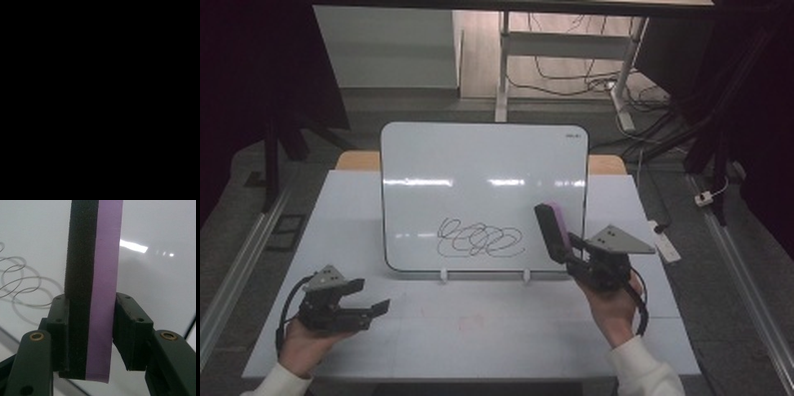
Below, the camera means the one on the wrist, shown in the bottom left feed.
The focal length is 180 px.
[request] Nearer to camera: the spot at pixel (15,264), or the eraser at (92,281)?
[reply] eraser at (92,281)
[request] Nearer to camera: the spot at pixel (103,339), or the spot at pixel (54,269)?
[reply] spot at pixel (103,339)
[request] Nearer to camera: the scribble at (13,278), or the spot at pixel (61,342)?
[reply] spot at pixel (61,342)
[request] So how far is the eraser at (92,281) from the spot at pixel (1,254), in centimeters? No need to be exact. Leave out the unit.
[reply] 21
[request] What's the range from the camera to the spot at pixel (0,328), in centimeters? No need to be exact. Leave out the unit.
[reply] 23
[request] Could you estimate how far the spot at pixel (4,259) is from the camera, in centimeters? No need to be exact. Leave out the unit.
[reply] 24
[request] Could you estimate how far the spot at pixel (1,254) is from the camera, in centimeters? No need to be exact. Leave out the unit.
[reply] 24
